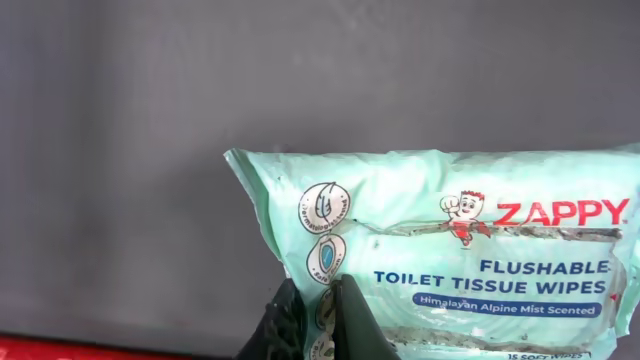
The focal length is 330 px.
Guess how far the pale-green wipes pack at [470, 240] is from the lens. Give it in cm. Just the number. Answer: 11.2
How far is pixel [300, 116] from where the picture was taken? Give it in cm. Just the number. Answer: 12.9
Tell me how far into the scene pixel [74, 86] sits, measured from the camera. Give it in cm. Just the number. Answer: 12.3
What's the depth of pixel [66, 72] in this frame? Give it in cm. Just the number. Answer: 12.2
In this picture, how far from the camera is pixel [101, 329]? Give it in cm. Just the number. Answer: 14.1
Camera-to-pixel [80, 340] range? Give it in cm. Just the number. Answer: 14.2
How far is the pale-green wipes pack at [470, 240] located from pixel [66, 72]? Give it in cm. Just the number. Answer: 16.1
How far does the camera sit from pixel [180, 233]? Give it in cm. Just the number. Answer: 13.5
